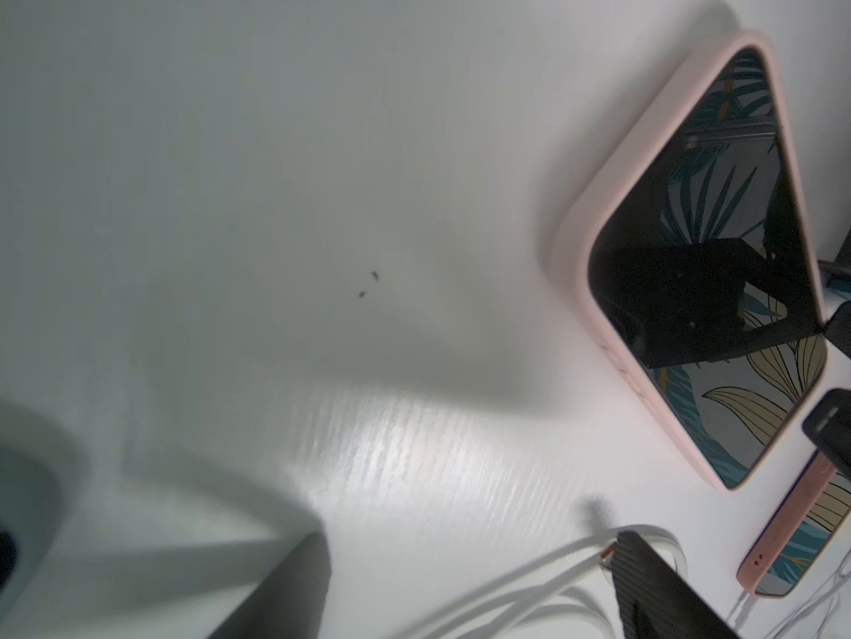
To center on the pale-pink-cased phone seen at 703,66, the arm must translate right.
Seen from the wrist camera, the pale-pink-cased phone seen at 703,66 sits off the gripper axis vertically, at 4 inches up.
